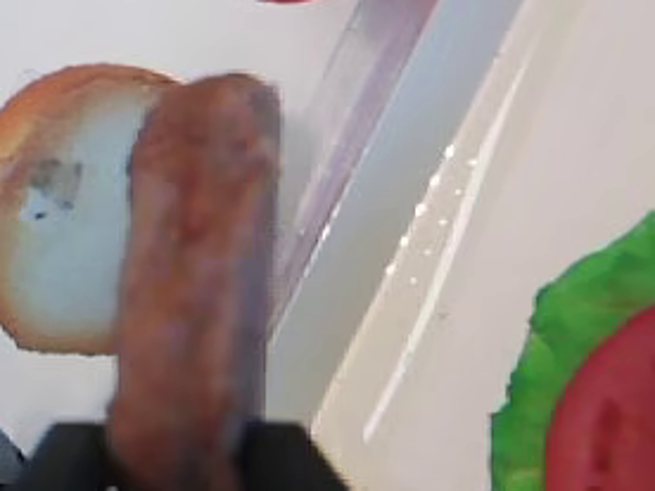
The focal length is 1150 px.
From where the camera is, is pixel <98, 214> the more distant one compared to pixel <620, 458>? Yes
From where the camera is, is pixel <416, 385> the more distant one compared to pixel <587, 257>? Yes
What is the depth value of pixel <480, 416>, in cm? Number only. 32.1
What's the 3D distance pixel <98, 214> to pixel <416, 385>, in cm? Number only. 10.6
